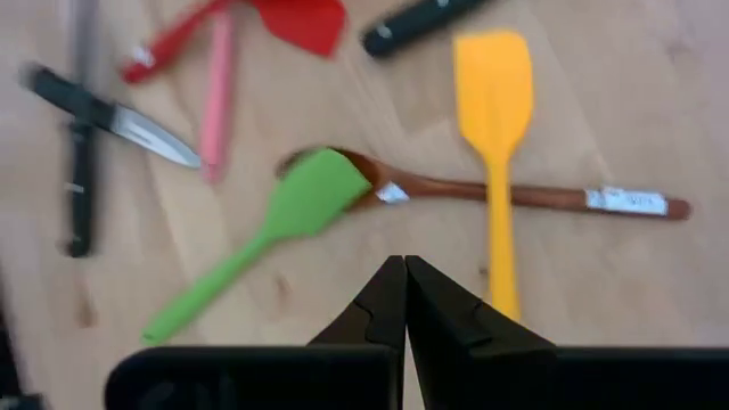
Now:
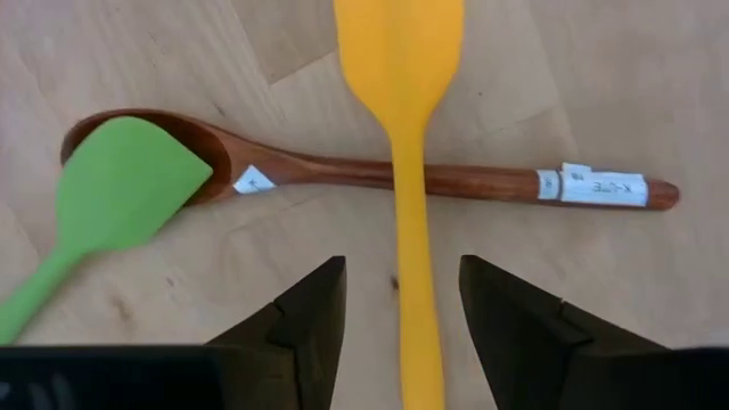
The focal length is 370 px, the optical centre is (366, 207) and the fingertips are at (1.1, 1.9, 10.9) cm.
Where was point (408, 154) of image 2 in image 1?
[498, 176]
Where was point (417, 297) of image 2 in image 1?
[504, 281]
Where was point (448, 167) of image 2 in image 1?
[524, 187]
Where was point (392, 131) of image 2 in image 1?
[488, 161]
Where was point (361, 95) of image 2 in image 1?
[469, 135]
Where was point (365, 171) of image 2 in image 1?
[467, 189]
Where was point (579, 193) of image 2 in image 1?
[616, 203]
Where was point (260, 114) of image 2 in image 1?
[400, 153]
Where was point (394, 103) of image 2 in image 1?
[492, 141]
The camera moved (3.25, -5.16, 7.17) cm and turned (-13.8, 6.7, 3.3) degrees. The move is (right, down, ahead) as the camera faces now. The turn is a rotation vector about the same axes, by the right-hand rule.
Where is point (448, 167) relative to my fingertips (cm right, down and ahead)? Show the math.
In image 1: (524, 187)
Lens distortion: small
Without the rotation = (524, 187) rotated by (13.8, -6.7, -3.3) degrees = (477, 89)
Disparity in y = 89 - 167 = -78 px
Pixels from centre = 89 - 207 = -118 px
Depth = (focal length · move down - pixels from centre · move ahead) / disparity = (370 · (-5.16) - (-118) · 7.17) / (-78) = (-1909.2 - (-846.06)) / (-78) = -1063.14 / (-78) = 13.6 cm
Right of the camera = (x - centre x) · depth / focal length = (448 - 366) · 13.6 / 370 = 3.0 cm
Down from the camera = (y - centre y) · depth / focal length = (167 - 207) · 13.6 / 370 = -1.5 cm
Offset = (right, down, depth) - fingertips = (3.0, -1.5, 13.6) - (1.1, 1.9, 10.9) = (1.9, -3.4, 2.7) cm
Would the fingertips close on that exact spot? no
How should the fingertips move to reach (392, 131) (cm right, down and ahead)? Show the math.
In image 1: (488, 161)
Lens distortion: small
Without the rotation = (488, 161) rotated by (13.8, -6.7, -3.3) degrees = (442, 63)
Disparity in y = 63 - 131 = -68 px
Pixels from centre = 63 - 207 = -144 px
Depth = (focal length · move down - pixels from centre · move ahead) / disparity = (370 · (-5.16) - (-144) · 7.17) / (-68) = (-1909.2 - (-1032.48)) / (-68) = -876.72 / (-68) = 12.9 cm
Right of the camera = (x - centre x) · depth / focal length = (392 - 366) · 12.9 / 370 = 0.9 cm
Down from the camera = (y - centre y) · depth / focal length = (131 - 207) · 12.9 / 370 = -2.6 cm
Offset = (right, down, depth) - fingertips = (0.9, -2.6, 12.9) - (1.1, 1.9, 10.9) = (-0.2, -4.5, 2.0) cm
Would the fingertips close on that exact spot? no
